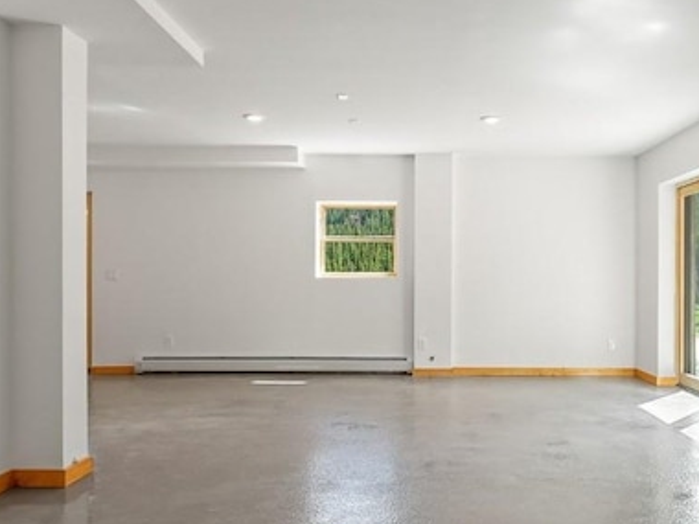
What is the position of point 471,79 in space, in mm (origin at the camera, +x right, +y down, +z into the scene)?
(857, -1262, 4862)

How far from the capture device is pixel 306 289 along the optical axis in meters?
8.22

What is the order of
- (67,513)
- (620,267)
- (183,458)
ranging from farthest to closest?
(620,267), (183,458), (67,513)

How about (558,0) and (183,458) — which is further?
(183,458)

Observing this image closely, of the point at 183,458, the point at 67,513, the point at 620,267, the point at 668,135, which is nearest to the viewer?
the point at 67,513

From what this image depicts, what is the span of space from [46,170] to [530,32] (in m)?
2.67

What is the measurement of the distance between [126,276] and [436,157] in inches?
151

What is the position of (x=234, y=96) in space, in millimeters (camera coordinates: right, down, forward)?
(-869, -1275, 5651)

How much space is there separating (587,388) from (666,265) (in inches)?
60.0

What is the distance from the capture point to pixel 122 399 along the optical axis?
6.56m

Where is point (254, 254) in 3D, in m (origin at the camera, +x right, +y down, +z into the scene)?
(-1.07, -0.08, 8.31)

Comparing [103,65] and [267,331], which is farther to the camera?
[267,331]

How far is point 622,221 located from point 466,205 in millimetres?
1790

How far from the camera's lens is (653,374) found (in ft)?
22.8

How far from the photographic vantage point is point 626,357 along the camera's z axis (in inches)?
299

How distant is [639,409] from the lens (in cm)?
557

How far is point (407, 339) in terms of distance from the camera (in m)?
8.05

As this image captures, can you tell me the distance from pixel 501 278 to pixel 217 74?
4107mm

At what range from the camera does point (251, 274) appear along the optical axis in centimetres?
831

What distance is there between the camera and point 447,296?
780 centimetres

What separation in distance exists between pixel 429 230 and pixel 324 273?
136cm

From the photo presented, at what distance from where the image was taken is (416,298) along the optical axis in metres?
7.84

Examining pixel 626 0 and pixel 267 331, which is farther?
pixel 267 331
